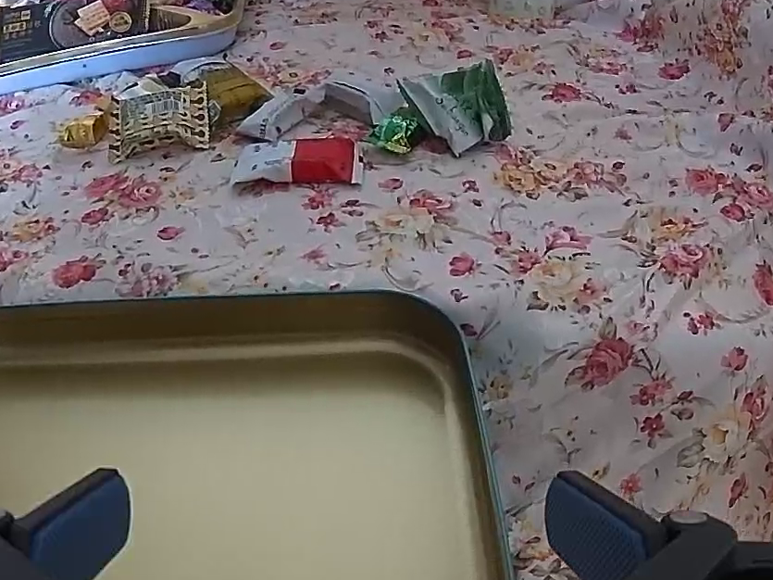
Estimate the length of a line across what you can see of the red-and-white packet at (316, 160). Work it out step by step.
True size ≈ 7.5 cm
Edge pixels: (237, 161), (361, 160)
Size in pixels = √((361 − 237)² + (161 − 160)²) = 124 px
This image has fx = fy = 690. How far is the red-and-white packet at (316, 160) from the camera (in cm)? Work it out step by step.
Depth = focal length × true size / size in pixels = 690 × 7.5 / 124 = 41.7 cm
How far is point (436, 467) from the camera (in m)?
0.275
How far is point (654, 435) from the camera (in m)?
0.314
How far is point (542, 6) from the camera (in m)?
0.588
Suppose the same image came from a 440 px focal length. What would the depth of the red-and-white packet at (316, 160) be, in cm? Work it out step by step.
Depth = focal length × true size / size in pixels = 440 × 7.5 / 124 = 26.6 cm
